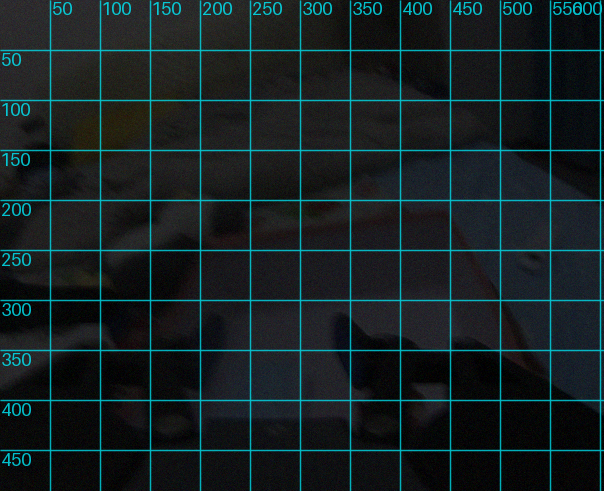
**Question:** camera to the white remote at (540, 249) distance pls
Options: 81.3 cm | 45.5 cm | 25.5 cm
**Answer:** 45.5 cm

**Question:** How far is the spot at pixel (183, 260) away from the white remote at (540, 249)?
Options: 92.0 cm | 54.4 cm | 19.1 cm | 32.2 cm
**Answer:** 54.4 cm

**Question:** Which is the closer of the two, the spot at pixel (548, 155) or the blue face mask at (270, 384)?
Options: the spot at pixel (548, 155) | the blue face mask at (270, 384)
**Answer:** the blue face mask at (270, 384)

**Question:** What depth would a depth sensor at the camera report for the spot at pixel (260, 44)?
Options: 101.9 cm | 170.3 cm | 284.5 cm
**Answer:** 170.3 cm

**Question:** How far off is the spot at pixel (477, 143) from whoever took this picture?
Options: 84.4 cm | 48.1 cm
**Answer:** 84.4 cm

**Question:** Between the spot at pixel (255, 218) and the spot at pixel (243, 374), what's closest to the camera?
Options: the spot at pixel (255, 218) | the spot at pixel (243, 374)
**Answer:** the spot at pixel (243, 374)

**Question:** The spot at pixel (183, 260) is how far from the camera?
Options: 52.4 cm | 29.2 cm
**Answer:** 52.4 cm

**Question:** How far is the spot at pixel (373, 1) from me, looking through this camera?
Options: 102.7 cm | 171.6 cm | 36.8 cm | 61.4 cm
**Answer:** 171.6 cm

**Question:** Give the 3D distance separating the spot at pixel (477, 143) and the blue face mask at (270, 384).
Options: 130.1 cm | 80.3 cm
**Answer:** 80.3 cm

